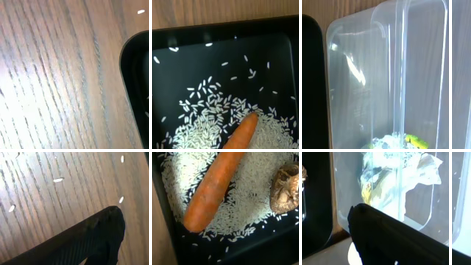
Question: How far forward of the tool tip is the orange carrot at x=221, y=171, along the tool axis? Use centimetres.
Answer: Approx. 12.6 cm

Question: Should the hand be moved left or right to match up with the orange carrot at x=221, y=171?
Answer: Left

